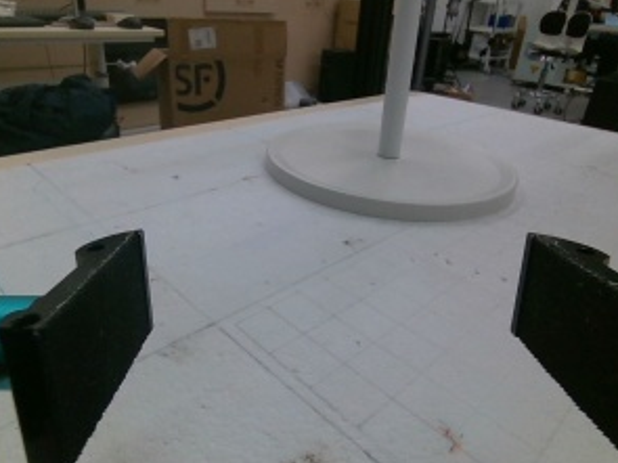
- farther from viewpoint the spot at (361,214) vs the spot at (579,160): spot at (579,160)
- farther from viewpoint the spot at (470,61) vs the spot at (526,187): spot at (470,61)
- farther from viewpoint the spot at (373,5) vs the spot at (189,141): spot at (373,5)
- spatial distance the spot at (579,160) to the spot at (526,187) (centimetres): 12.7
